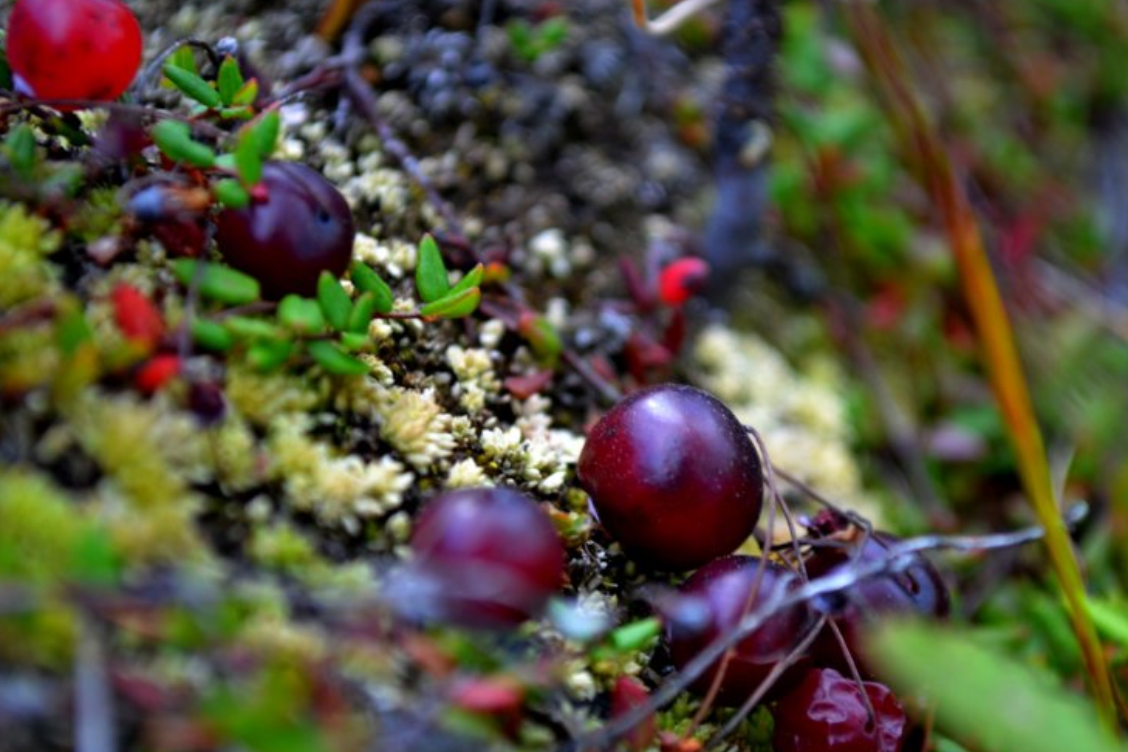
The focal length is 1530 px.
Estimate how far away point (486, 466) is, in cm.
11.2
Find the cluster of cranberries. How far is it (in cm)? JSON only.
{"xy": [700, 520], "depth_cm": 10.6}
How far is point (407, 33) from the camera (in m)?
0.138
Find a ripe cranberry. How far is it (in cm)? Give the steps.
Pixel: (673, 475)
Opposite edges: (611, 409), (735, 546)
Size in the image = √((735 - 611)² + (546 - 409)²) = 185 px
Actual size ≈ 1.3 cm
Distance from the camera = focal length · actual size / size in the image = 1530 · 1.3 / 185 = 10.8 cm
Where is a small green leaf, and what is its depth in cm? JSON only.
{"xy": [983, 698], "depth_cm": 8.1}
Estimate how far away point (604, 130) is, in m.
0.152
